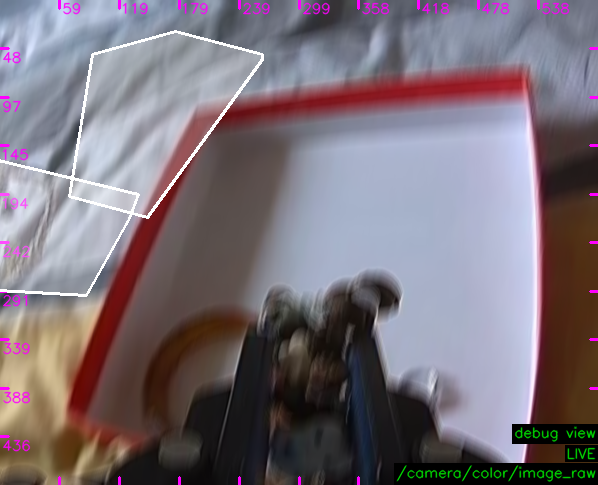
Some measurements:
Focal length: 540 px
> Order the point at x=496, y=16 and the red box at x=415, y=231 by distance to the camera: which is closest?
The red box at x=415, y=231
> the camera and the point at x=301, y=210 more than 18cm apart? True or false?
True
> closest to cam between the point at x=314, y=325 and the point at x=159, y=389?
The point at x=314, y=325
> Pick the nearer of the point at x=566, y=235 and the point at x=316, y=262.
The point at x=566, y=235
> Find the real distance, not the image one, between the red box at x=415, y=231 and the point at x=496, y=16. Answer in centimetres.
About 19.6cm
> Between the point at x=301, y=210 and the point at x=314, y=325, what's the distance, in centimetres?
About 18.1cm
